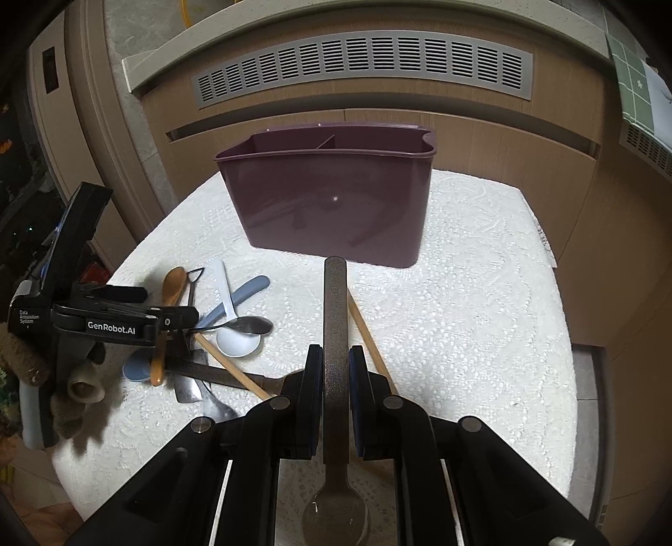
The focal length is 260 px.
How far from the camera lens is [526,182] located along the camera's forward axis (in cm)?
31.2

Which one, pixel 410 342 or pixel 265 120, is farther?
pixel 265 120

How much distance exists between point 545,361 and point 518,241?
0.478 feet

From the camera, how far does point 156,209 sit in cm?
54.2

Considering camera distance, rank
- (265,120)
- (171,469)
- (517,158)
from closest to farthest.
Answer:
(171,469) < (517,158) < (265,120)

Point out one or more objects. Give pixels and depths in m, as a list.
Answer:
- purple caddy (332,202): 0.193 m
- white cloth (462,303): 0.190 m
- metal spoon (336,336): 0.117 m

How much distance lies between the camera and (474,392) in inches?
5.53

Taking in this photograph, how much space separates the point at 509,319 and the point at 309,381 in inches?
6.67

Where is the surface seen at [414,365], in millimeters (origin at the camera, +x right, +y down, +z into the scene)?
(54, 54, 162)

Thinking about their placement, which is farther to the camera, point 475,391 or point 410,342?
point 410,342

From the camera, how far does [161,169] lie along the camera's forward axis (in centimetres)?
52.4

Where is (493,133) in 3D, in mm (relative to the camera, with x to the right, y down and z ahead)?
(237, -227, 284)

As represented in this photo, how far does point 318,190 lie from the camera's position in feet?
0.618

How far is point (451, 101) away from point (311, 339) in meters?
0.374

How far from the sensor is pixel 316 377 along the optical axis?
9.8 cm

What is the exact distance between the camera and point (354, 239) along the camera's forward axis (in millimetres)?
214

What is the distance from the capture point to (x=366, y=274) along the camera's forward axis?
8.77 inches

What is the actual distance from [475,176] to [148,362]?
482 mm
